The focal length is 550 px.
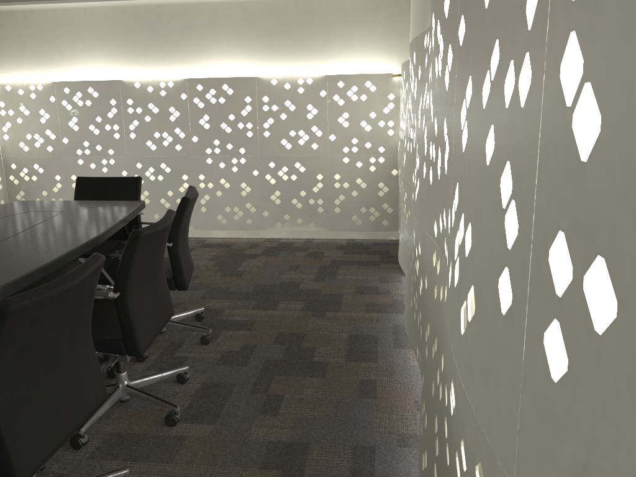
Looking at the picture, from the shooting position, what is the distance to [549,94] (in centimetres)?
44

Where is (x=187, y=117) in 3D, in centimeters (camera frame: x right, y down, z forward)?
(-111, -103, 472)

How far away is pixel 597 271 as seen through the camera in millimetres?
523

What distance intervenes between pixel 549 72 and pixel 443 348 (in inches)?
35.2

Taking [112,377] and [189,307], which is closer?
[112,377]

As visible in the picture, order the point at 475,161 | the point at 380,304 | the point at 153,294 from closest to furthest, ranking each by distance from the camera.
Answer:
1. the point at 475,161
2. the point at 153,294
3. the point at 380,304

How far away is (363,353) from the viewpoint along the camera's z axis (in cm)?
262

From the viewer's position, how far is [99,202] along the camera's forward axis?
302 cm

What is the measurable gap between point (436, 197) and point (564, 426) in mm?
1113

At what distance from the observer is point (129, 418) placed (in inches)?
82.5

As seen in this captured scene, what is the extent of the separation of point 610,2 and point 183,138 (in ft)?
15.4

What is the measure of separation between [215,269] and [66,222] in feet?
5.40

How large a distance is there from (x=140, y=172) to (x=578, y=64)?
4.68 m

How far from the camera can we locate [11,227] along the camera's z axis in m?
2.39

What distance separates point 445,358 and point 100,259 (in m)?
0.95

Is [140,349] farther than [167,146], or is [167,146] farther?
[167,146]

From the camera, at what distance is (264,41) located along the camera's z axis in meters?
4.64

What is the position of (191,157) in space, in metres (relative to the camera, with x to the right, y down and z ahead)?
(-1.10, -0.71, 4.79)

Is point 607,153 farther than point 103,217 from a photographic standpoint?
No

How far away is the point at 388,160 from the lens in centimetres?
461

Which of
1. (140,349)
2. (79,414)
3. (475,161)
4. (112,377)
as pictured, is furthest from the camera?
(112,377)

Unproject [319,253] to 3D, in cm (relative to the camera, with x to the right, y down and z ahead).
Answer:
(1, 12, 447)

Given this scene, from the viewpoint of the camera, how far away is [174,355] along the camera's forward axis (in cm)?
263
